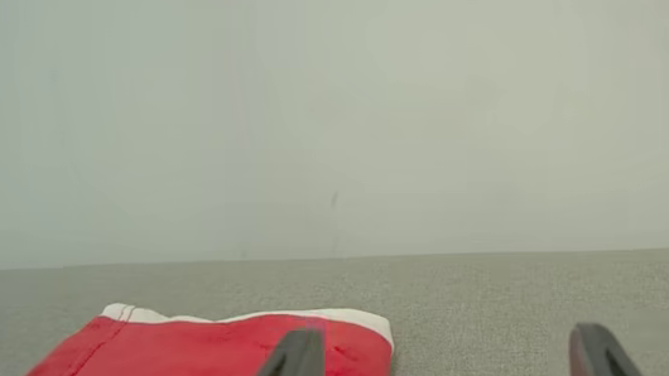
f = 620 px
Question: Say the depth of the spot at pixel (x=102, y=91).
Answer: 0.713 m.

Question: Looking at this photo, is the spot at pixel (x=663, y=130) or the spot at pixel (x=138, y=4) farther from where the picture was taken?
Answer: The spot at pixel (x=138, y=4).

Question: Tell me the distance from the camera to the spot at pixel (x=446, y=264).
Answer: 0.466 m.

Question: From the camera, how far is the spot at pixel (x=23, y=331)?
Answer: 0.446 m.

